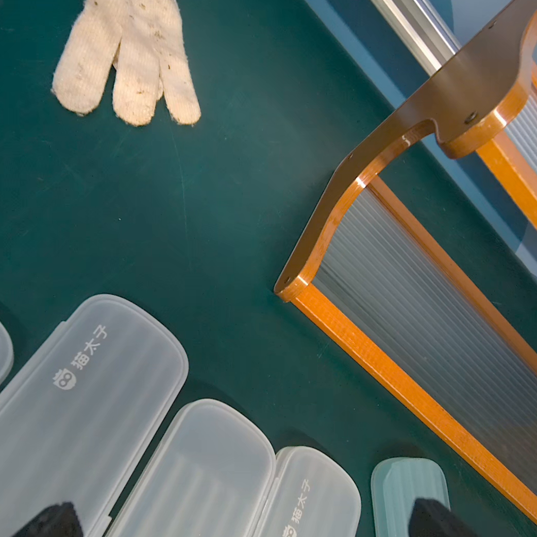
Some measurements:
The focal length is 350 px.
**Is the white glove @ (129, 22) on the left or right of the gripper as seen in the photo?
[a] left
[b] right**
a

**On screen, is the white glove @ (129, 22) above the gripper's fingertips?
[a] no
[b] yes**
b

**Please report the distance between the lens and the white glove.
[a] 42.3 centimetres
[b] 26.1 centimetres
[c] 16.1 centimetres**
b

